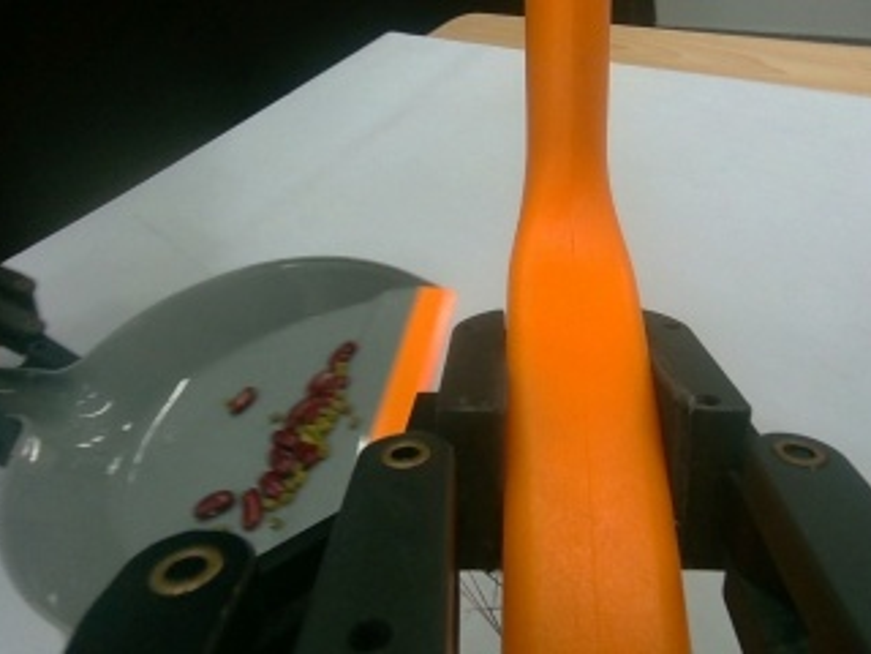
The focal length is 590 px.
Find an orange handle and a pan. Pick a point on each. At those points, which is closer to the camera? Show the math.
Orange handle: pixel (592, 581), depth ≈ 7.0 cm
Pan: pixel (134, 442), depth ≈ 26.9 cm
Depths: 7.0 < 26.9
Closer: orange handle
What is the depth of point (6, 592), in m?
0.232
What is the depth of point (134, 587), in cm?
5.5
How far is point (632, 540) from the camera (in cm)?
7.3
